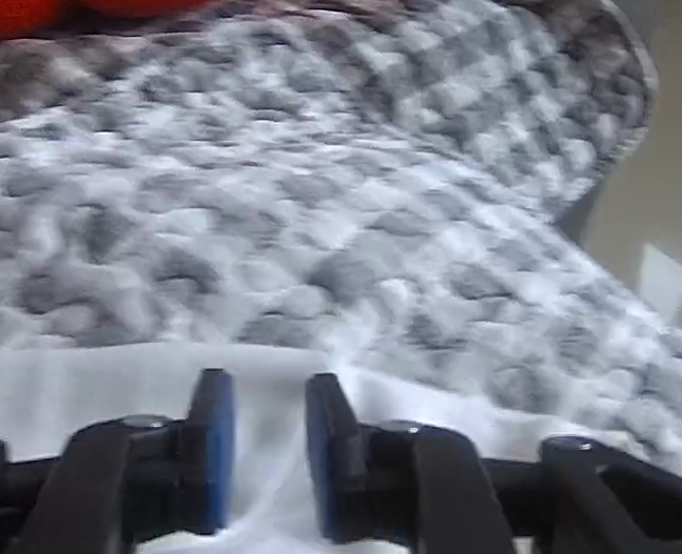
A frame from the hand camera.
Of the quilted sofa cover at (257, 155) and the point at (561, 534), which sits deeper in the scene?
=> The quilted sofa cover at (257, 155)
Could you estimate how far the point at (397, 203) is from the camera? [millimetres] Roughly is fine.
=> 276 millimeters
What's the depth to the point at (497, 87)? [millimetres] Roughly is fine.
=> 412 millimeters
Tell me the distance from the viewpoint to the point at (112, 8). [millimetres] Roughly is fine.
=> 349 millimeters
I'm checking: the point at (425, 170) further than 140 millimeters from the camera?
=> Yes
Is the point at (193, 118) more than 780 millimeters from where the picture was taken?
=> No
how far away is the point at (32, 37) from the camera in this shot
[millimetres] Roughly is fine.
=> 359 millimeters
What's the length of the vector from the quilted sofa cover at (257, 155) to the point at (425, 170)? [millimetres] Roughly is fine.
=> 66 millimeters
